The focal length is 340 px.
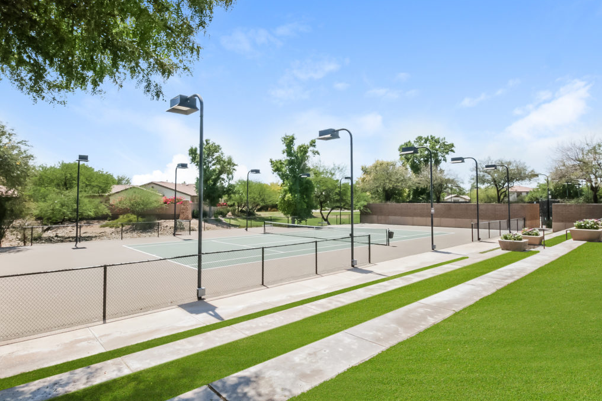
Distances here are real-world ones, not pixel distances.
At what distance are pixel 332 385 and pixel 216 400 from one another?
5.28 ft

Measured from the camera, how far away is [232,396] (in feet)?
15.1

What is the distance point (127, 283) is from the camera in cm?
1228

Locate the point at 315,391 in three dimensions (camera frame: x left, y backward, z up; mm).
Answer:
(-199, -4655, -2651)

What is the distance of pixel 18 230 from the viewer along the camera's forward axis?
27347 millimetres

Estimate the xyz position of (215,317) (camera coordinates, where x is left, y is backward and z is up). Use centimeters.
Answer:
(217, -856, -299)

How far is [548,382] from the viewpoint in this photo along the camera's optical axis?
4.50m

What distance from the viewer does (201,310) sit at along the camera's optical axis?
922 centimetres

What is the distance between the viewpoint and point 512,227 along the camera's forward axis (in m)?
35.5

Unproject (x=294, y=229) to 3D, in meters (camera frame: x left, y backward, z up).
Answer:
(0.70, -37.09, -3.22)

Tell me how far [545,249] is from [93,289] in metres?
20.7

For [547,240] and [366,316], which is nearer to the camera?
[366,316]

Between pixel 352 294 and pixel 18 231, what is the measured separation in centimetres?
3023

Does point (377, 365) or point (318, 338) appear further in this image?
point (318, 338)

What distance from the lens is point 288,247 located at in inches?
856

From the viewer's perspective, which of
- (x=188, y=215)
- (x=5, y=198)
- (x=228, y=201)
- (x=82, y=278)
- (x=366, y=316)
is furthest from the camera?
(x=228, y=201)

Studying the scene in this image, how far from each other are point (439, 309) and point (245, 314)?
16.0ft

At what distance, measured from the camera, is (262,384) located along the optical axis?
4927 millimetres

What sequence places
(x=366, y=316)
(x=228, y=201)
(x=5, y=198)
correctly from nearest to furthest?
(x=366, y=316)
(x=5, y=198)
(x=228, y=201)

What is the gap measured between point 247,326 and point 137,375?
107 inches

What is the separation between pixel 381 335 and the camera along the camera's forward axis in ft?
21.9

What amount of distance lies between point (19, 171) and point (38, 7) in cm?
2293

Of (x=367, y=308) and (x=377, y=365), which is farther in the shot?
(x=367, y=308)
